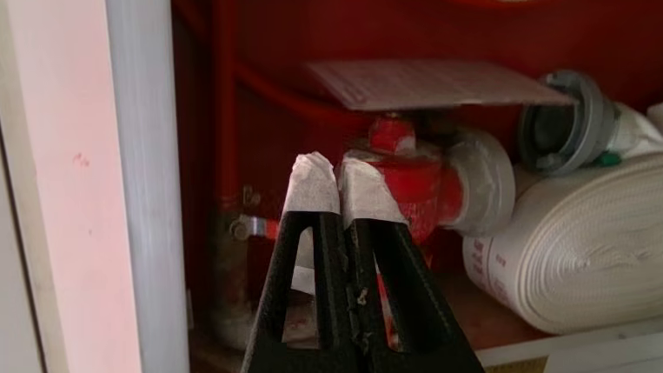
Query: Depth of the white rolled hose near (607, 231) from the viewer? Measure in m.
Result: That's 0.617 m.
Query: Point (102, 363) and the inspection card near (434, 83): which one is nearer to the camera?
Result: The inspection card near (434, 83).
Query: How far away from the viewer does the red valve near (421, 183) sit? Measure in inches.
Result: Depth: 19.9 in.
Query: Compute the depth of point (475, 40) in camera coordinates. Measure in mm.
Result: The camera is 609 mm from point (475, 40).
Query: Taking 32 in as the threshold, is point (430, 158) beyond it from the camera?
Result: Nope.
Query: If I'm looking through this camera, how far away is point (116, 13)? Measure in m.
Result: Estimated at 0.327 m.
